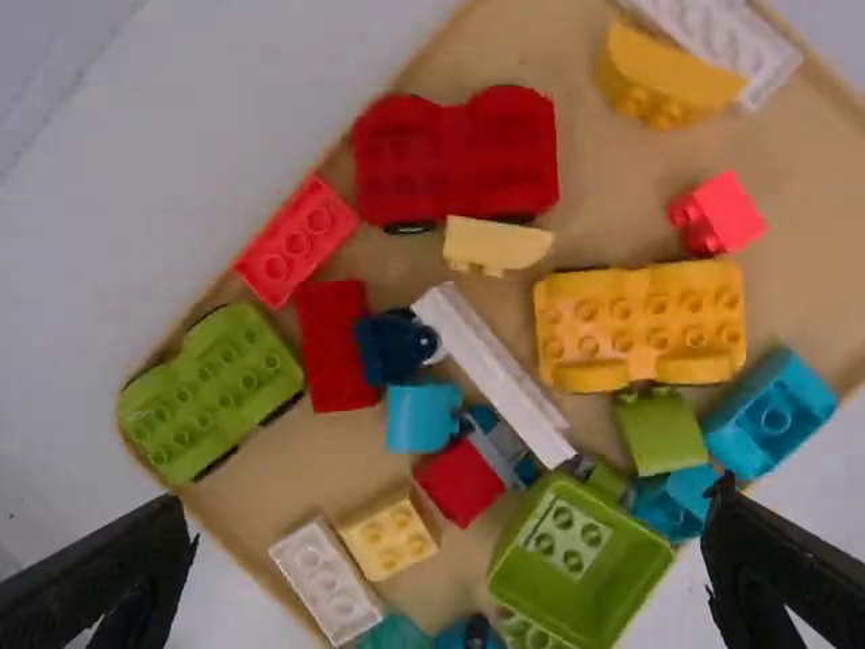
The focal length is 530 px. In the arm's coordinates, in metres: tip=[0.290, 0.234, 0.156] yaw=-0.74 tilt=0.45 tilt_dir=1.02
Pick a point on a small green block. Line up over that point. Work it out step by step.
Small green block: pixel (662, 430)
Going straight down, the gripper lands at: (477, 392)
Error right in the image ≈ 0.088 m
Error up in the image ≈ -0.016 m
Image right, in the arm's axes = (cos(yaw), sin(yaw)) = (cos(-0.74), sin(-0.74)) = (0.738, -0.674)
Image up, in the arm's axes = (-sin(yaw), cos(yaw)) = (0.674, 0.738)
Move = error right · image right + error up · image up = 0.088 · (0.738, -0.674) + (-0.016) · (0.674, 0.738) = (0.054, -0.071) m
Target = tip + move = (0.290, 0.234) + (0.054, -0.071) = (0.344, 0.163) m
Distance to move = √(0.054² + (-0.071)²) = 0.089 m
Already lined up (within 0.02 m)? 0.089 ≥ 0.02, so no
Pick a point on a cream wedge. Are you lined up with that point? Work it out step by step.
Cream wedge: pixel (495, 246)
Going straight down, the gripper lands at: (477, 392)
Error right in the image ≈ 0.010 m
Error up in the image ≈ 0.070 m
Image right, in the arm's axes = (cos(yaw), sin(yaw)) = (cos(-0.74), sin(-0.74)) = (0.738, -0.674)
Image up, in the arm's axes = (-sin(yaw), cos(yaw)) = (0.674, 0.738)
Move = error right · image right + error up · image up = 0.010 · (0.738, -0.674) + 0.070 · (0.674, 0.738) = (0.055, 0.045) m
Target = tip + move = (0.290, 0.234) + (0.055, 0.045) = (0.345, 0.279) m
Distance to move = √(0.055² + 0.045²) = 0.071 m
Lined up (within 0.02 m)? 0.071 ≥ 0.02, so no
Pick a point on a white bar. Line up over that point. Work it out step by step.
White bar: pixel (492, 375)
Going straight down, the gripper lands at: (477, 392)
Error right in the image ≈ 0.008 m
Error up in the image ≈ 0.012 m
Image right, in the arm's axes = (cos(yaw), sin(yaw)) = (cos(-0.74), sin(-0.74)) = (0.738, -0.674)
Image up, in the arm's axes = (-sin(yaw), cos(yaw)) = (0.674, 0.738)
Move = error right · image right + error up · image up = 0.008 · (0.738, -0.674) + 0.012 · (0.674, 0.738) = (0.014, 0.003) m
Target = tip + move = (0.290, 0.234) + (0.014, 0.003) = (0.304, 0.237) m
Distance to move = √(0.014² + 0.003²) = 0.014 m
Already lined up (within 0.02 m)? 0.014 < 0.02, so yes
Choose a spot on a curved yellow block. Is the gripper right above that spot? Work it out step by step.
Curved yellow block: pixel (662, 75)
Going straight down, the gripper lands at: (477, 392)
Error right in the image ≈ 0.084 m
Error up in the image ≈ 0.143 m
Image right, in the arm's axes = (cos(yaw), sin(yaw)) = (cos(-0.74), sin(-0.74)) = (0.738, -0.674)
Image up, in the arm's axes = (-sin(yaw), cos(yaw)) = (0.674, 0.738)
Move = error right · image right + error up · image up = 0.084 · (0.738, -0.674) + 0.143 · (0.674, 0.738) = (0.158, 0.049) m
Target = tip + move = (0.290, 0.234) + (0.158, 0.049) = (0.448, 0.283) m
Distance to move = √(0.158² + 0.049²) = 0.165 m
Lined up (within 0.02 m)? 0.165 ≥ 0.02, so no
